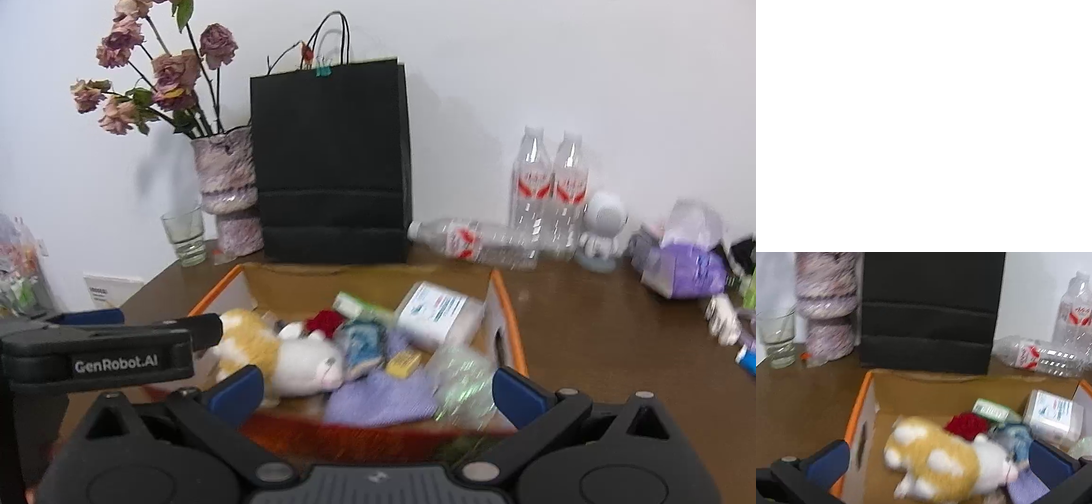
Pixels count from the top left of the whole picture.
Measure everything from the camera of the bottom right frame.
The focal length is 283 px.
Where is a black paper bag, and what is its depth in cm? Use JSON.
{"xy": [935, 287], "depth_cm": 49.4}
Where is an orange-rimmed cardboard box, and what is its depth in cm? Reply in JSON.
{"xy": [860, 407], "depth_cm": 31.4}
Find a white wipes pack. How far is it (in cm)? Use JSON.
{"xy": [1053, 416], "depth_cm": 36.9}
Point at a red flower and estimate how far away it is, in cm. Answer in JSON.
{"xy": [965, 425], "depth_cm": 36.5}
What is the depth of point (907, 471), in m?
0.26
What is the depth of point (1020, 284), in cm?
60.3
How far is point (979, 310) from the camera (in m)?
0.51
